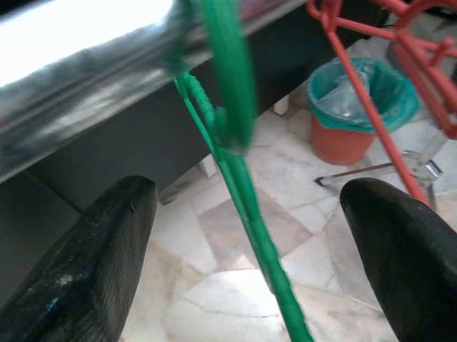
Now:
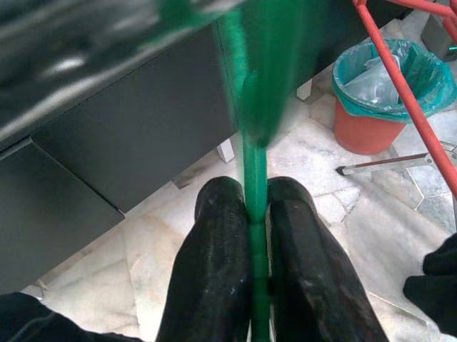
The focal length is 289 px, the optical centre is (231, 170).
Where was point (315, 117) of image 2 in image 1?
[293, 131]
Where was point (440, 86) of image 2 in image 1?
[404, 100]
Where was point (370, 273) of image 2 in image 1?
[353, 279]
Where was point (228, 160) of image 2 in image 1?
[210, 175]
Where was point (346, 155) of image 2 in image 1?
[324, 166]
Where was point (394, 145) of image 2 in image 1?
[367, 155]
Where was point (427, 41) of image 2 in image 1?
[391, 59]
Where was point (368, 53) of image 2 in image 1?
[338, 70]
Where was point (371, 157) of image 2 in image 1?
[347, 167]
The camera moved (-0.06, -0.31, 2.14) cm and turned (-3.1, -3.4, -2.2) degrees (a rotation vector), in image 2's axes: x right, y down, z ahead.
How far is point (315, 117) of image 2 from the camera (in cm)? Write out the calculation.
Match in image 1: (293, 131)
Lens distortion: small
With the camera's turn undone = (293, 131) rotated by (3.1, 3.4, 2.2) degrees = (314, 117)
Disparity in x = 314 − 315 = -1 px, too small to triangulate
Depth by eye ≈ 103.0 cm
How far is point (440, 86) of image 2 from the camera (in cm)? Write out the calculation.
Match in image 1: (404, 100)
Lens distortion: small
With the camera's turn undone = (404, 100) rotated by (3.1, 3.4, 2.2) degrees = (434, 88)
Disparity in x = 434 − 440 = -6 px, too small to triangulate
Depth by eye ≈ 68.8 cm
